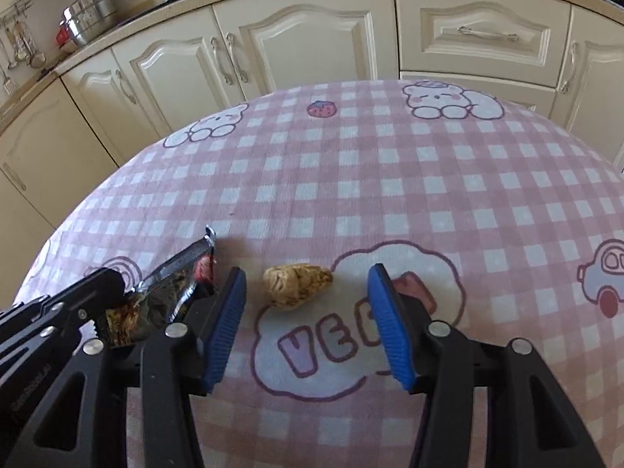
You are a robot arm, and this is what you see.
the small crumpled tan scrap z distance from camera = 4.6 inches
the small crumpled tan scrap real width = 0.7 inches
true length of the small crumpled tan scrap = 1.1 inches
